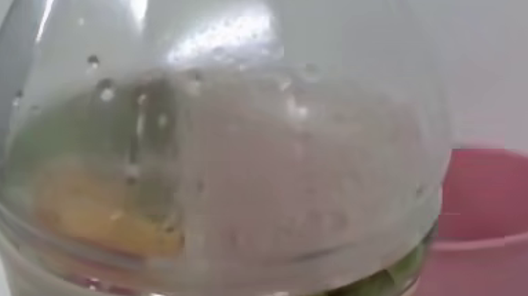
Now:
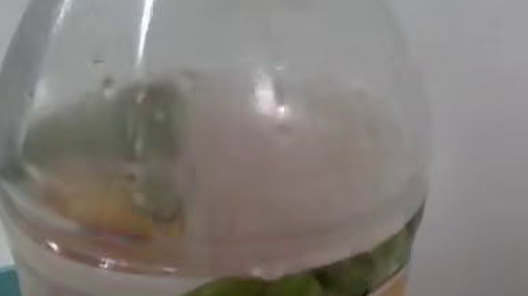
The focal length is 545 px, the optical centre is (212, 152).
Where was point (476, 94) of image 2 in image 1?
out of view
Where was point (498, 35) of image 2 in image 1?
out of view
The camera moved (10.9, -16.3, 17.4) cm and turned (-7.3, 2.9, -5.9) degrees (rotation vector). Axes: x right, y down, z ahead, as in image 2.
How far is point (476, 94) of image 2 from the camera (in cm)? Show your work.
Match in image 1: out of view, so can't triangulate
Depth by eye ≈ 16.5 cm
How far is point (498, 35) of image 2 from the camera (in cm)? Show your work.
Match in image 1: out of view, so can't triangulate
Depth by eye ≈ 15.5 cm
